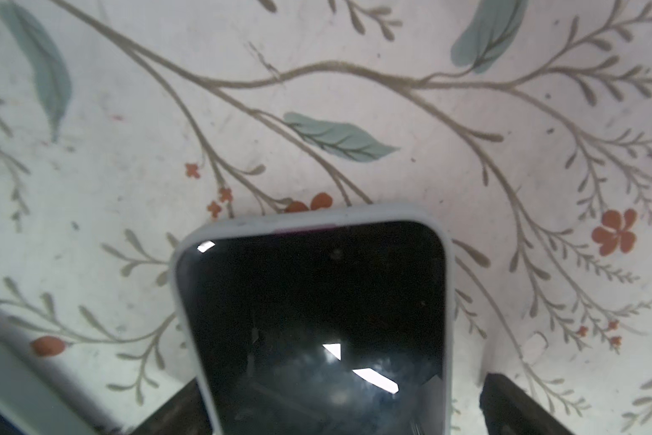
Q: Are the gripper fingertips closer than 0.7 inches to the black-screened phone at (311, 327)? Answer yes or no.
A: No
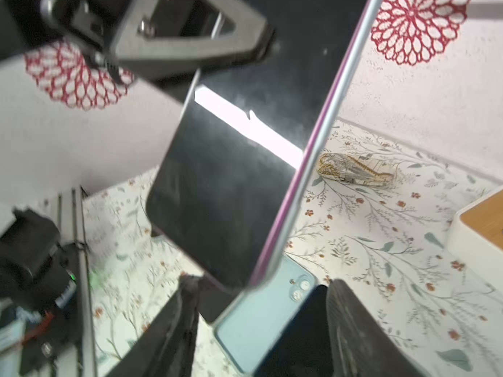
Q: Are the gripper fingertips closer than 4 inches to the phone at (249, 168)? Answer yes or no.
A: Yes
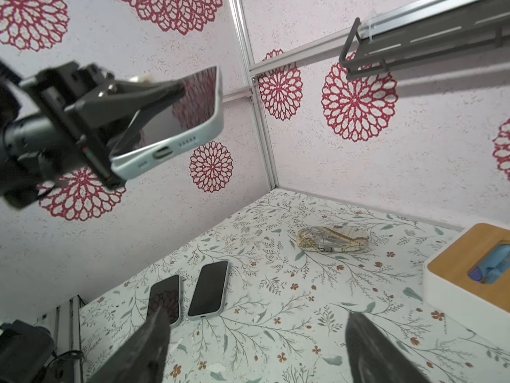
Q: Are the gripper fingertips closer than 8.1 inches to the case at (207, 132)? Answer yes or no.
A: Yes
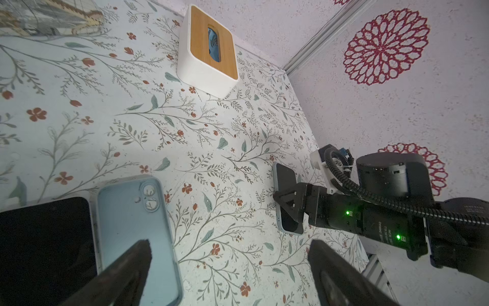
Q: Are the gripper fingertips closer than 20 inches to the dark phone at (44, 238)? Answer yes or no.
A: Yes
